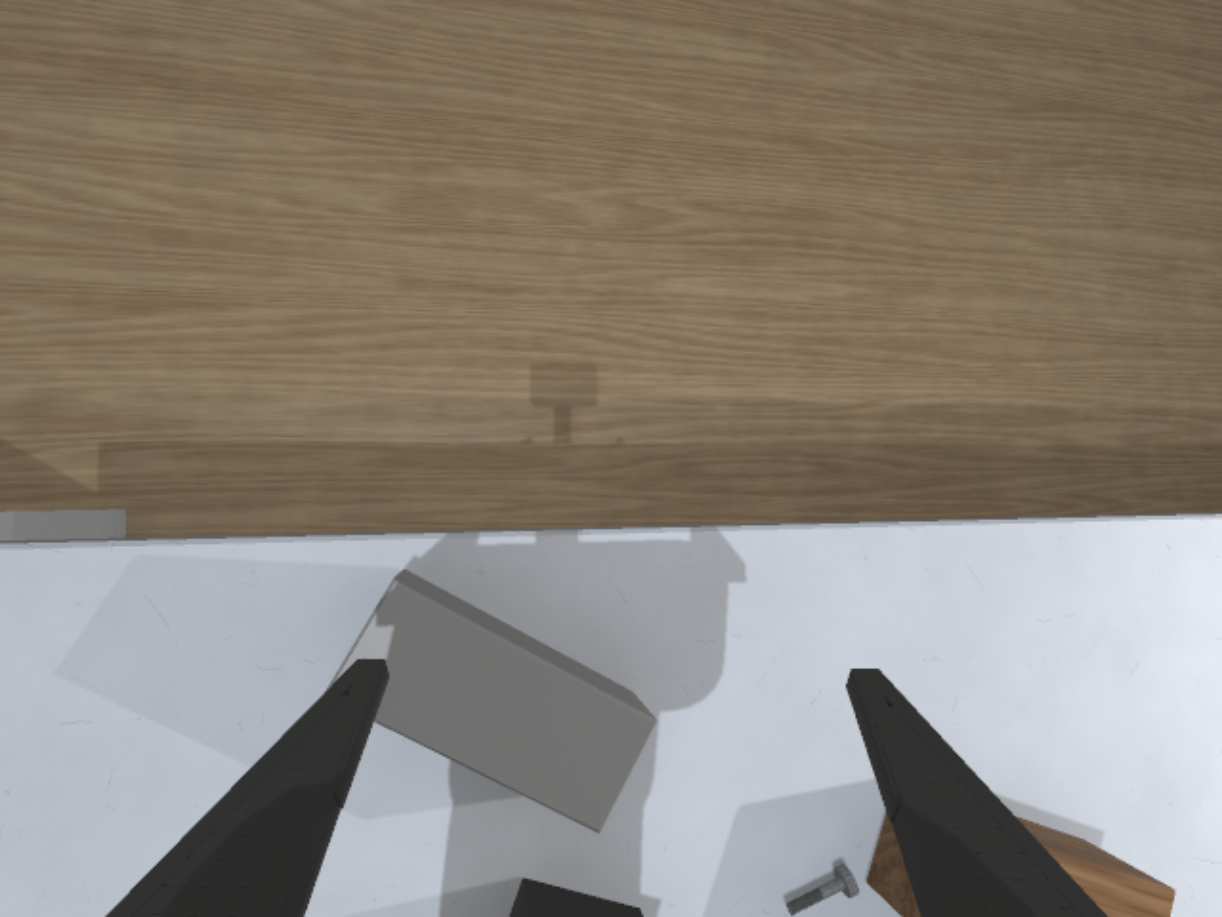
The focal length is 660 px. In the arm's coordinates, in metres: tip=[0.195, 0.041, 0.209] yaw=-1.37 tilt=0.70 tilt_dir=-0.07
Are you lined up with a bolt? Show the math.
Bolt: pixel (827, 891)
Going straight down, the gripper lands at: (532, 574)
Gap right in the image ≈ 0.127 m
Gap up in the image ≈ -0.132 m
Image right, in the arm's axes = (cos(yaw), sin(yaw)) = (cos(-1.37), sin(-1.37)) = (0.199, -0.980)
Image up, in the arm's axes = (-sin(yaw), cos(yaw)) = (0.980, 0.199)
Move = gap right × image right + gap up × image up = 0.127 × (0.199, -0.980) + (-0.132) × (0.980, 0.199) = (-0.104, -0.151) m
New position = tip + move = (0.195, 0.041) + (-0.104, -0.151) = (0.091, -0.110) m
Length of the move = √((-0.104)² + (-0.151)²) = 0.183 m
Lined up (within 0.02 m)? 0.183 ≥ 0.02, so no
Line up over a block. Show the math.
Block: pixel (501, 702)
Going straight down, the gripper lands at: (532, 574)
Gap right in the image ≈ -0.013 m
Gap up in the image ≈ -0.039 m
Image right, in the arm's axes = (cos(yaw), sin(yaw)) = (cos(-1.37), sin(-1.37)) = (0.199, -0.980)
Image up, in the arm's axes = (-sin(yaw), cos(yaw)) = (0.980, 0.199)
Move = gap right × image right + gap up × image up = -0.013 × (0.199, -0.980) + (-0.039) × (0.980, 0.199) = (-0.041, 0.005) m
New position = tip + move = (0.195, 0.041) + (-0.041, 0.005) = (0.154, 0.046) m
Length of the move = √((-0.041)² + 0.005²) = 0.041 m
Lined up before moving (within 0.02 m)? 0.041 ≥ 0.02, so no
